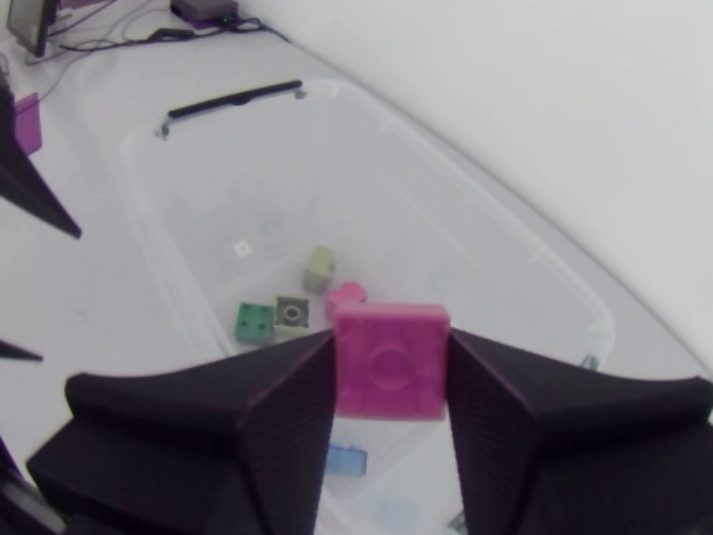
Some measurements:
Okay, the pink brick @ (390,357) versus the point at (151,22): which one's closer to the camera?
In the comparison between the pink brick @ (390,357) and the point at (151,22), the closer to the camera is the pink brick @ (390,357).
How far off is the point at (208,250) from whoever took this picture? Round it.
In this image, the depth of the point at (208,250) is roughly 15 inches.
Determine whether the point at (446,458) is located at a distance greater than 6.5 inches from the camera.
Yes
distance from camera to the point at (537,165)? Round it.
The depth of the point at (537,165) is 19 inches.
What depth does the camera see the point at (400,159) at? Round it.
The point at (400,159) has a depth from the camera of 10 inches.
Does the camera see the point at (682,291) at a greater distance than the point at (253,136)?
Yes
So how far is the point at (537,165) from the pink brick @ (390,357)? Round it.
The 3D distance between the point at (537,165) and the pink brick @ (390,357) comes to 19 inches.
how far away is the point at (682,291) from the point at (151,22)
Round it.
The distance from the point at (151,22) to the point at (682,291) is 51 inches.
